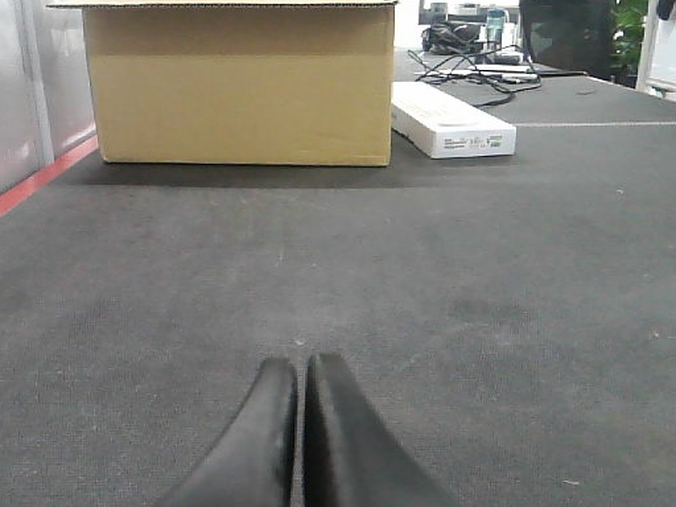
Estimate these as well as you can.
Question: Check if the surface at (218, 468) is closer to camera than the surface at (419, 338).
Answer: Yes

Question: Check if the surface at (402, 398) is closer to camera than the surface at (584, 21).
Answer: Yes

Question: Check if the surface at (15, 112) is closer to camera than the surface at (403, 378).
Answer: No

